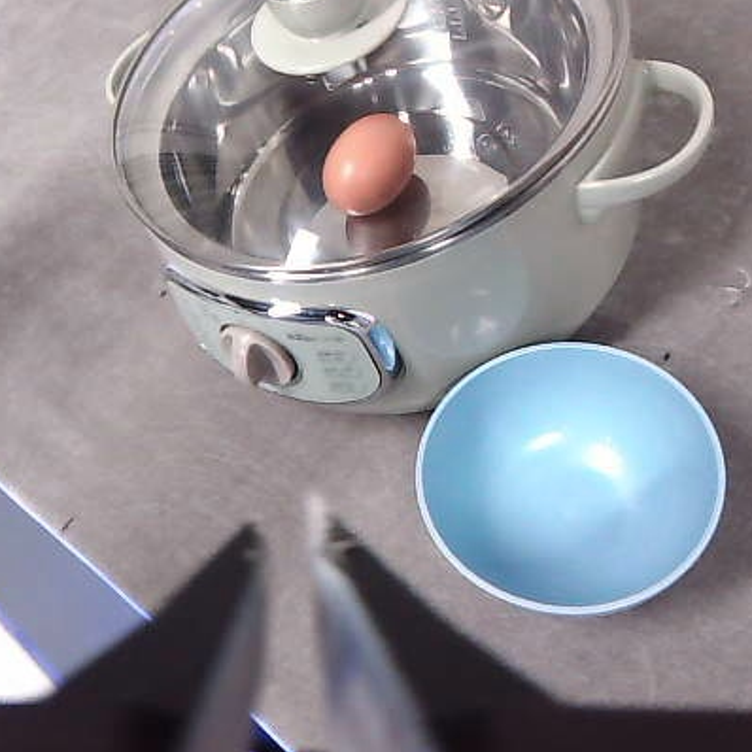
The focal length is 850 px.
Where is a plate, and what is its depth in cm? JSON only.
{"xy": [569, 475], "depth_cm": 39.4}
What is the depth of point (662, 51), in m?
0.526
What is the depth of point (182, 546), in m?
0.444
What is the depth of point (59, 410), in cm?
51.6
